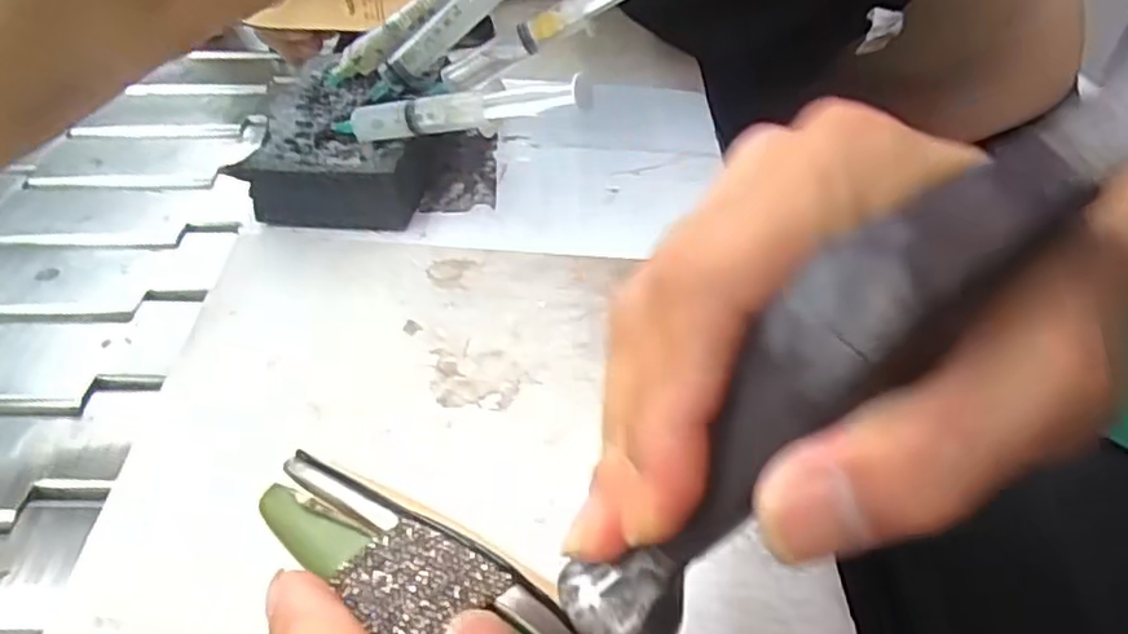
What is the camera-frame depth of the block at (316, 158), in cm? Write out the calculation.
Edges: (226, 169), (425, 169)
True size across the view ≈ 10.6 cm
Size in pixels = 425 − 226 = 199 px
Focal length ≈ 780 px
Distance from the camera = focal length × true size / size in pixels = 780 × 10.6 / 199 = 41.5 cm
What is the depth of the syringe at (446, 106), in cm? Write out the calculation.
Edges: (338, 134), (590, 89)
True size across the view ≈ 11.8 cm
Size in pixels = √((590 − 338)² + (134 − 89)²) = 256 px
Distance from the camera = focal length × true size / size in pixels = 780 × 11.8 / 256 = 36.0 cm
